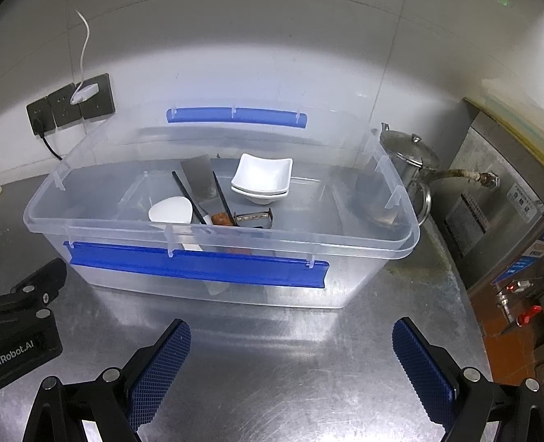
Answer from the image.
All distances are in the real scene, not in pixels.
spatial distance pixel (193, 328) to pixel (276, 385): 10.0 centimetres
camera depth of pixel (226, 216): 34.0 centimetres
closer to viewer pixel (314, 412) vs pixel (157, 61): Pixel (314, 412)
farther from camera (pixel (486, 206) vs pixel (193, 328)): Pixel (486, 206)
